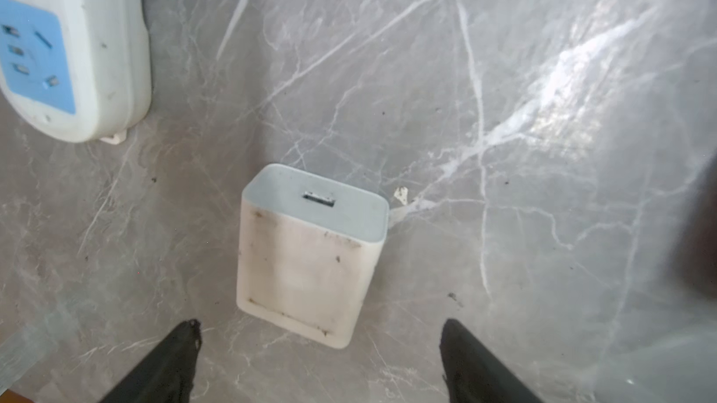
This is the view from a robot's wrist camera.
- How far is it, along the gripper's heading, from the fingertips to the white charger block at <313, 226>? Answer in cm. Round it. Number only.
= 2
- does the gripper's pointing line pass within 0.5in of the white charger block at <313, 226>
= no
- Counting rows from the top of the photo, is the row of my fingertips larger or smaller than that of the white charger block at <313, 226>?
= larger
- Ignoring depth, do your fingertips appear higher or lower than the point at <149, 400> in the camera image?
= higher
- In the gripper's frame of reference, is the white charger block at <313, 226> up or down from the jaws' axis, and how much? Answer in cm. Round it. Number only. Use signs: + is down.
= -3
